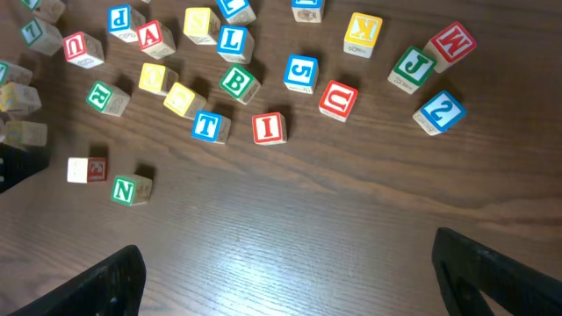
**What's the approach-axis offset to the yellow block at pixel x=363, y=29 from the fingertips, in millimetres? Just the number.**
233

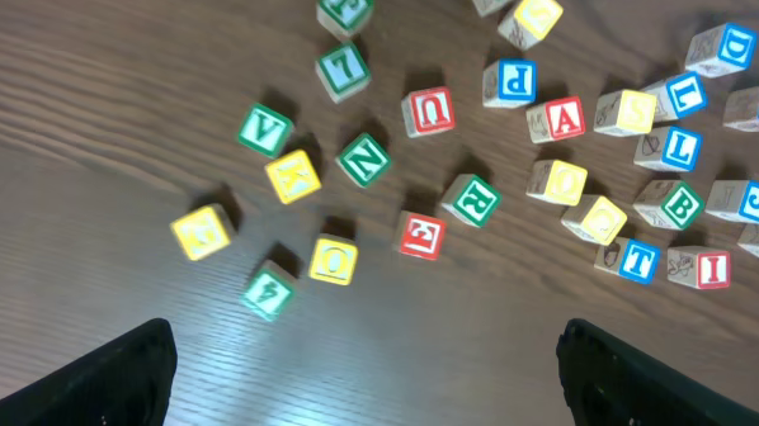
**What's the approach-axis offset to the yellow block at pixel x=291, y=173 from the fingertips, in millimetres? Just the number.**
199

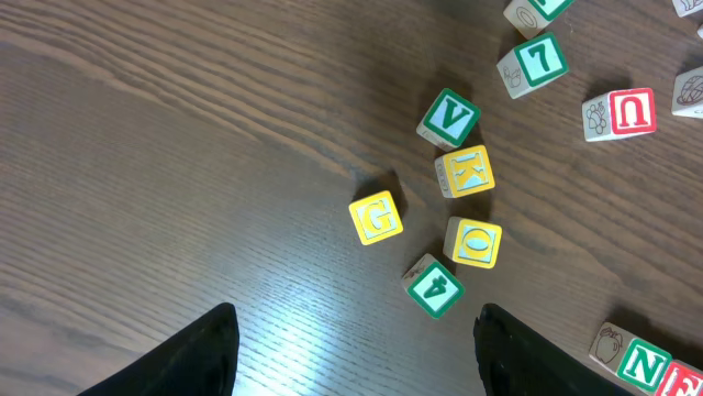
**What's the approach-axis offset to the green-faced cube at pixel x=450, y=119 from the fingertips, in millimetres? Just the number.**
169

